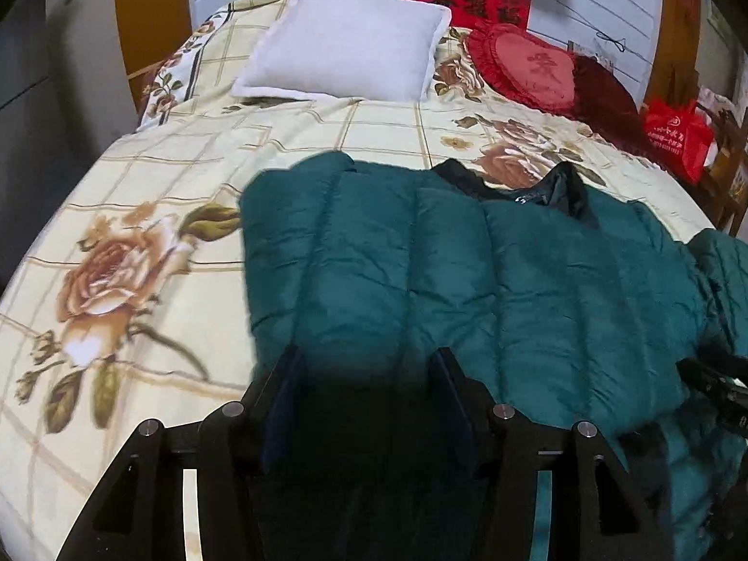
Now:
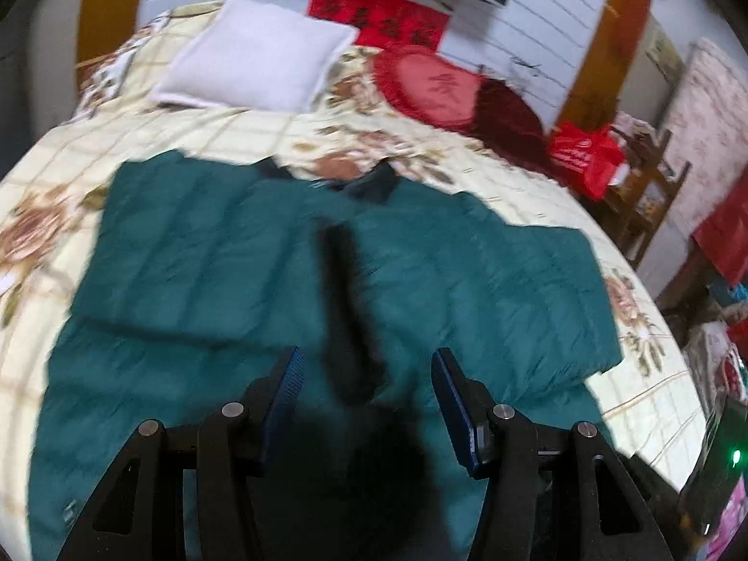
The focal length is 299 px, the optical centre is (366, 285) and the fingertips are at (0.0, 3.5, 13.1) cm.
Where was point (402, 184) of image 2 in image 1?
[589, 195]
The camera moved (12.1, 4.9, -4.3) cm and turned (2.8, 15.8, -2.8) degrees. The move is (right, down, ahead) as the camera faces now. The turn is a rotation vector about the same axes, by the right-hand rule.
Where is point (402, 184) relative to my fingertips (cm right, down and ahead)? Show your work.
Match in image 1: (589, 195)
Lens distortion: too large to triangulate
Depth by eye ≈ 34.0 cm
Right of the camera ≈ 4.2 cm
Down from the camera ≈ -12.0 cm
From the fingertips = (right, down, depth) - fingertips = (4.2, -12.0, 34.0) - (0.0, 3.5, 13.1) = (4.2, -15.5, 20.9) cm
Between the fingers? no
